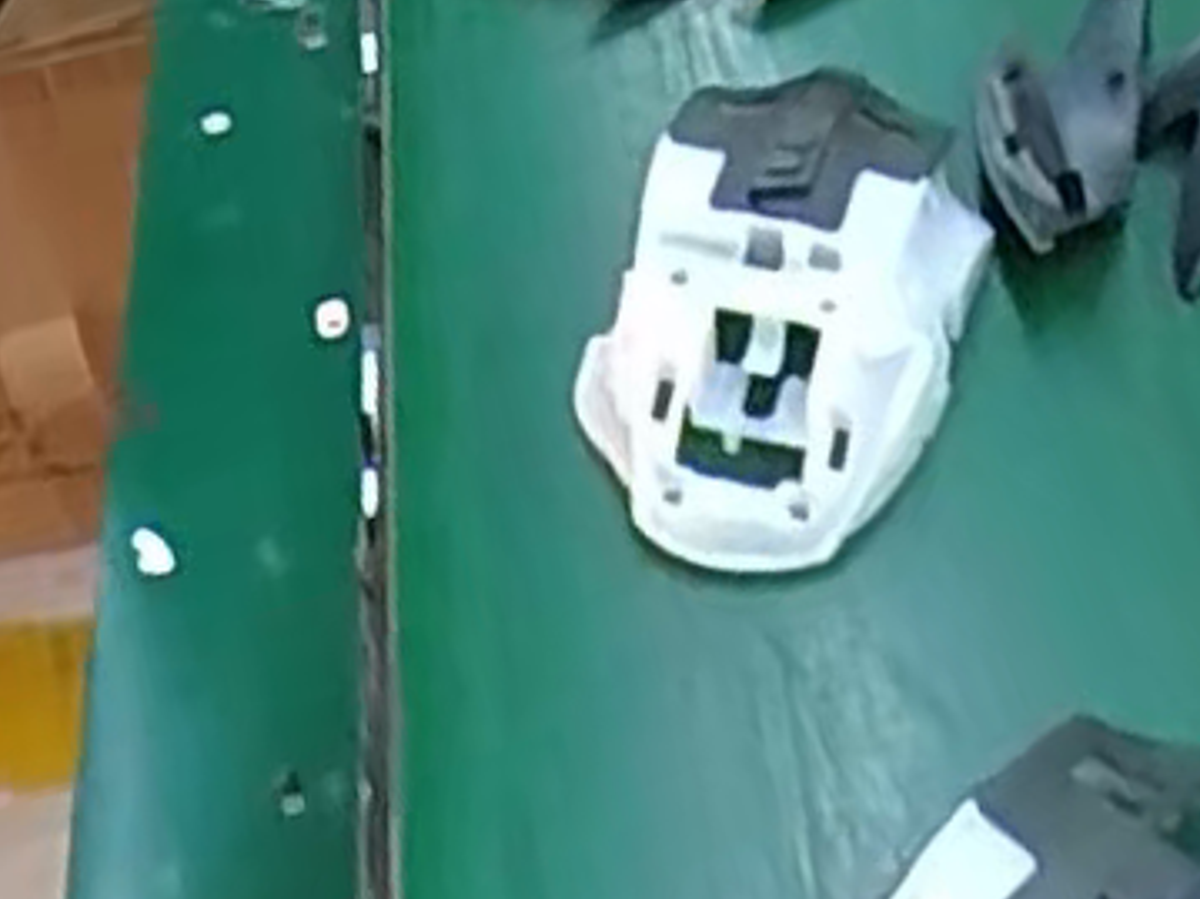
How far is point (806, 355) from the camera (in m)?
0.392
